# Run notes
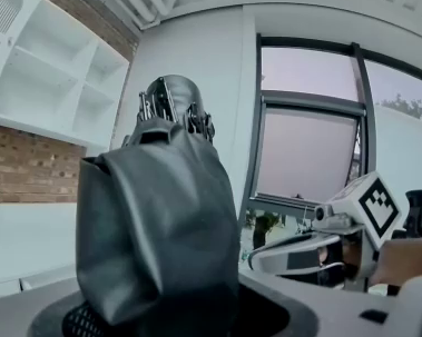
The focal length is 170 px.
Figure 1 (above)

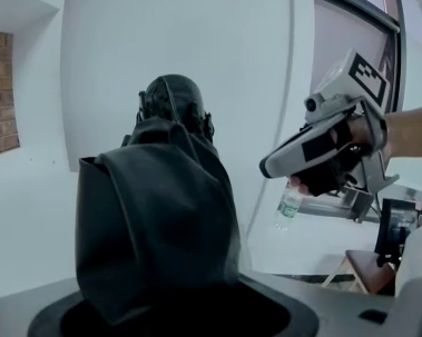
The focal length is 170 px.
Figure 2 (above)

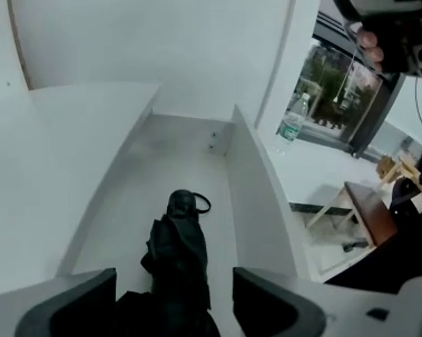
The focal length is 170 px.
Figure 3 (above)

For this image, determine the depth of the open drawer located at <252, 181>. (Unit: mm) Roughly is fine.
225mm
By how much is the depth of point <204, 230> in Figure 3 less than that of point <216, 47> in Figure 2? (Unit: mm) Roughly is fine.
413mm
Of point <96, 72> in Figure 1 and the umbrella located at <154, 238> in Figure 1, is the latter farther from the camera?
no
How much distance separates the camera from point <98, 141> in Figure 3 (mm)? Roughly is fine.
154mm
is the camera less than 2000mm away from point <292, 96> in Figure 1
yes
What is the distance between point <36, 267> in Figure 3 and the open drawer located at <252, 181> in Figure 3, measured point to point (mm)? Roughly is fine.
234mm
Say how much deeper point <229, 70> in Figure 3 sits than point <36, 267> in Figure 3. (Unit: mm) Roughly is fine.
576mm
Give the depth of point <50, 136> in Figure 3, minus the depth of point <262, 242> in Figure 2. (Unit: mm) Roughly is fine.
-791mm
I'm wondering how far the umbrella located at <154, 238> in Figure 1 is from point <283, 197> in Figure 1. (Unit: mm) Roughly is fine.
1329mm
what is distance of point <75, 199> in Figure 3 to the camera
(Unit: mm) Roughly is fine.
98mm
